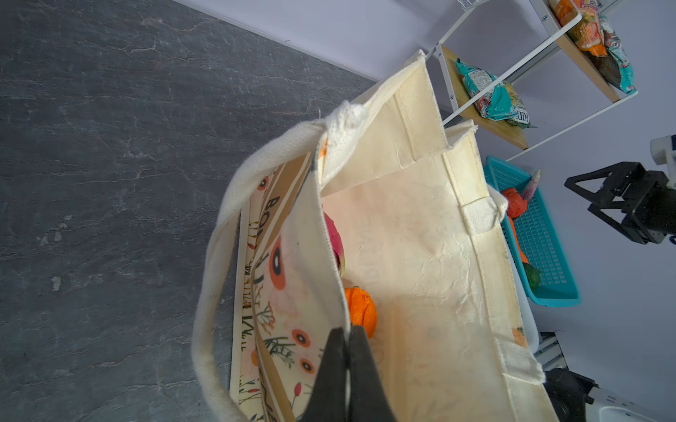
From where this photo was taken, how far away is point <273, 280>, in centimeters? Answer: 14.0 centimeters
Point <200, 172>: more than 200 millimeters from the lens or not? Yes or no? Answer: yes
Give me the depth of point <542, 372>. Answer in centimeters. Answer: 22.2 centimeters
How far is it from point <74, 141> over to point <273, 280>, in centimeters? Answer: 35.2 centimeters
